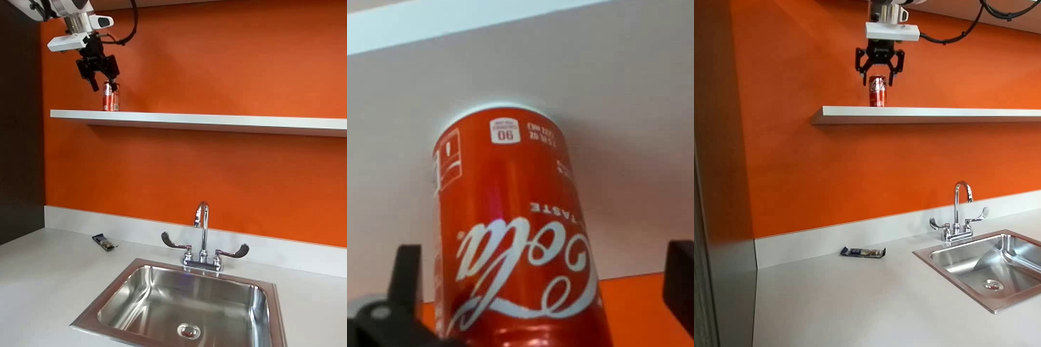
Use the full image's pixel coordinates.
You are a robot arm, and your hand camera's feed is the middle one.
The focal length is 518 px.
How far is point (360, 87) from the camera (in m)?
0.195
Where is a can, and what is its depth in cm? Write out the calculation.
Location: (515, 242)
Edge pixels: (439, 245), (589, 242)
Size in the image = √((589 − 439)² + (245 − 242)²) = 150 px
Actual size ≈ 5.2 cm
Distance = focal length × actual size ÷ size in the image = 518 × 5.2 ÷ 150 = 18.0 cm
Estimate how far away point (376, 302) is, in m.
0.123
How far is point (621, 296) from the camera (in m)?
0.328
